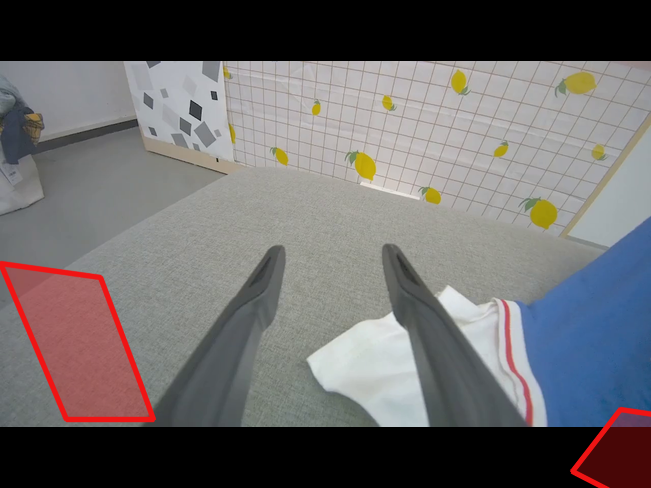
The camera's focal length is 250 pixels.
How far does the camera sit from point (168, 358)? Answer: 6 inches
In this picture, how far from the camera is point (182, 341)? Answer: 7 inches
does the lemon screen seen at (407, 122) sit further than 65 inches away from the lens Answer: no
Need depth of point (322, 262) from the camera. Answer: 9 inches
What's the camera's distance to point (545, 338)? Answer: 7 inches
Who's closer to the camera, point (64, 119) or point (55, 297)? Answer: point (55, 297)
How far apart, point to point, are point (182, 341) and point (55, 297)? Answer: 5 inches
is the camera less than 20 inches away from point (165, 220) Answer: yes
